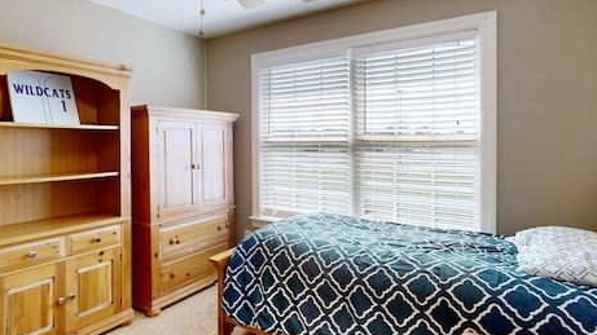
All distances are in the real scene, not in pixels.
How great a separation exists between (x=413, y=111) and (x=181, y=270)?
239 cm

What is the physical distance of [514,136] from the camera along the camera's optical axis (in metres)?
2.79

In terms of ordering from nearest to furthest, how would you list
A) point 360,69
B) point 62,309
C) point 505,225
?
point 62,309 < point 505,225 < point 360,69

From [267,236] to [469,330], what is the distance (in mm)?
1252

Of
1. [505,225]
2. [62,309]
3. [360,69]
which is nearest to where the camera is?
[62,309]

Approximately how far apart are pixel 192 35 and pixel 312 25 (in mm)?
1361

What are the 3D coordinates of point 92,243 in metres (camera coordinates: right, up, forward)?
(-1.46, -0.54, 2.54)

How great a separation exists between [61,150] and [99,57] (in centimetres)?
88

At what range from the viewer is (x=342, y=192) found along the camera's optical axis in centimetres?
349

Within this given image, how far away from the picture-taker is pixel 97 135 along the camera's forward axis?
299 centimetres

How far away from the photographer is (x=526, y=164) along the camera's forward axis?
9.05ft

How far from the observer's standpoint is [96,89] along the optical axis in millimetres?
2982

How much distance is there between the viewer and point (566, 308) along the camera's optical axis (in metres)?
1.58

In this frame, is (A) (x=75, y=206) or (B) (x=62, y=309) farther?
(A) (x=75, y=206)

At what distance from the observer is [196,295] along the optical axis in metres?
3.38

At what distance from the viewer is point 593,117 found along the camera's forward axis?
8.46 ft

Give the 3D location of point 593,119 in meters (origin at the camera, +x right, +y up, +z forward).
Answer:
(1.86, 0.30, 2.58)

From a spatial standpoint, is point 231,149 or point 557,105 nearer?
point 557,105

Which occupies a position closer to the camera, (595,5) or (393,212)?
(595,5)

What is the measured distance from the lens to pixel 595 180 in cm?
258

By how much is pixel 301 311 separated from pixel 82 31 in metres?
2.78

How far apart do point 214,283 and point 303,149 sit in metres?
1.59

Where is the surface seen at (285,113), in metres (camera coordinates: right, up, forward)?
(-0.14, 0.54, 3.78)
